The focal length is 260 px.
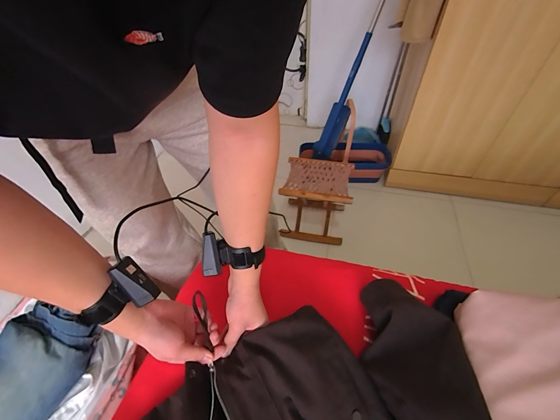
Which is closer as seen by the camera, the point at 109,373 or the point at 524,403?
the point at 524,403

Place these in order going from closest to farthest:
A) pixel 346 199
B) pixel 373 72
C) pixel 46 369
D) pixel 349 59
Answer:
pixel 46 369 < pixel 346 199 < pixel 349 59 < pixel 373 72

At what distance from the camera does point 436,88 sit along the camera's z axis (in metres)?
1.025

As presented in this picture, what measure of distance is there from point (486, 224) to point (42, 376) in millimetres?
1715

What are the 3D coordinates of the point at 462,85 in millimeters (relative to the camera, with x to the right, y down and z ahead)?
(683, -467, 983)

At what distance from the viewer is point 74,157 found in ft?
1.537

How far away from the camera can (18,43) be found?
0.190 metres

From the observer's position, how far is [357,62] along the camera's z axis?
120.7cm

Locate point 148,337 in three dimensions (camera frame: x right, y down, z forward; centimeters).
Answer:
(-19.2, 18.6, 38.4)

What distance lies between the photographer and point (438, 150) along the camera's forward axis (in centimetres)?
118.5

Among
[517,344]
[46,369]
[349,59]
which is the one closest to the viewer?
[517,344]

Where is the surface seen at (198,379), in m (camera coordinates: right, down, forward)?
(-0.126, 0.261, 0.406)

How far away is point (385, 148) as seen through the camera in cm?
151.3

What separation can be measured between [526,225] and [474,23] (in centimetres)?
99.6

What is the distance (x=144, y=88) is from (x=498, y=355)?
59.1cm

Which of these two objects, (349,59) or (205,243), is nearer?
(205,243)

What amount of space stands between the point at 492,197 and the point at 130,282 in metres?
1.658

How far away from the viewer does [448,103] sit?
1.049 metres

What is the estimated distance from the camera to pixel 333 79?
1497 mm

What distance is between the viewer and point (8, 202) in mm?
286

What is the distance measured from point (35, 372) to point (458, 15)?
1.455 metres

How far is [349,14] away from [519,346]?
141.9 cm

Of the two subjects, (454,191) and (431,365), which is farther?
(454,191)
